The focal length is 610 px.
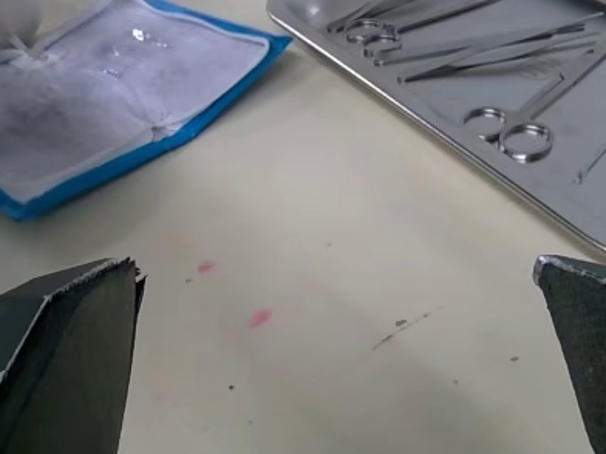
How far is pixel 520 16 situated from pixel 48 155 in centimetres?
28.5

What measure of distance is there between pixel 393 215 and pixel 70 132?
17.4 centimetres

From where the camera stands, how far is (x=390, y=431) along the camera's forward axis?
18.3cm

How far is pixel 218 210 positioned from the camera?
0.850 feet

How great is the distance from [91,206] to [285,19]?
16.9 centimetres

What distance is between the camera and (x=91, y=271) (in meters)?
0.082

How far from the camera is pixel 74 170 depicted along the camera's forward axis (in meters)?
0.271

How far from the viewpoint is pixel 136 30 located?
37.9cm

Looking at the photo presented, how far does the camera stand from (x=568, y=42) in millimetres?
347

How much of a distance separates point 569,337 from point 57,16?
44.1cm

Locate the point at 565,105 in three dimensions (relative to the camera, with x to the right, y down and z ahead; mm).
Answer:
(127, -59, 300)

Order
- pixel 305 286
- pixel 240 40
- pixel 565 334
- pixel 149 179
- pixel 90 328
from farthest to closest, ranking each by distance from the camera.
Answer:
pixel 240 40 > pixel 149 179 > pixel 305 286 > pixel 565 334 > pixel 90 328

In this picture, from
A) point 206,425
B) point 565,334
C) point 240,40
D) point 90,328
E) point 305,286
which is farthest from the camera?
point 240,40

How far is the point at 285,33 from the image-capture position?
14.77 inches

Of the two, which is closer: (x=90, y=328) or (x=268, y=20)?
(x=90, y=328)

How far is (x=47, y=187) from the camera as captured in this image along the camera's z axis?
26.0cm

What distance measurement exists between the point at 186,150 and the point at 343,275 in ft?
0.370

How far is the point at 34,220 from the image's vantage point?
268 mm

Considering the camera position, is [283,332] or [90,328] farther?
[283,332]

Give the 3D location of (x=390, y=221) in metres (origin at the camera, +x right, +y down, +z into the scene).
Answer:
(0.035, -0.002, 0.246)

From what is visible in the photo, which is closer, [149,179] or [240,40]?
[149,179]

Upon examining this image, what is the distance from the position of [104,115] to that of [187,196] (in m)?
0.087

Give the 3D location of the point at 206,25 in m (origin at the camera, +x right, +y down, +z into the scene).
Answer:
(-0.058, -0.120, 0.361)
